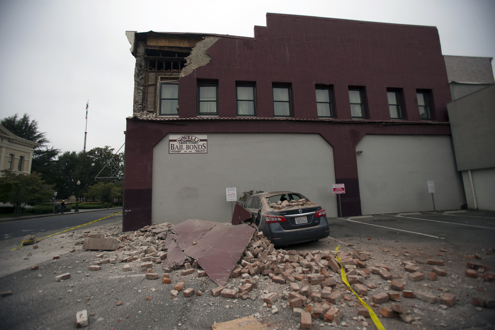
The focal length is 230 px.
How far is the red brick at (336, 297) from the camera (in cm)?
313.9
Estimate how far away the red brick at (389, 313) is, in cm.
274.0
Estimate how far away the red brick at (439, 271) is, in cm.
365.6
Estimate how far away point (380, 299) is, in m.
3.051
